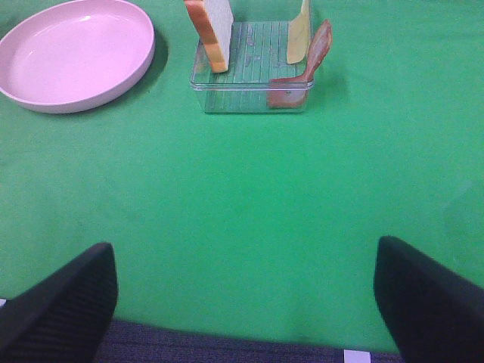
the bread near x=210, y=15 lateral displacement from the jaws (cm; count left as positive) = 2.7
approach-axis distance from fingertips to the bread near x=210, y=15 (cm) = 35.0
